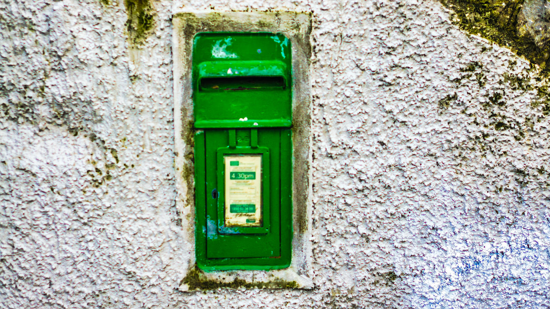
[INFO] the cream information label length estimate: 7.0 in.
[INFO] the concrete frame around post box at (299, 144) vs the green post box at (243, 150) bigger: The concrete frame around post box.
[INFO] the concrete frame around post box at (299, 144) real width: 13.9 in.
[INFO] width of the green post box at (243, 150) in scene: 9.5 in.
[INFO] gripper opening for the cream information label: 3.6 in.
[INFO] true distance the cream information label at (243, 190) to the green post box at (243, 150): 4.1 in.
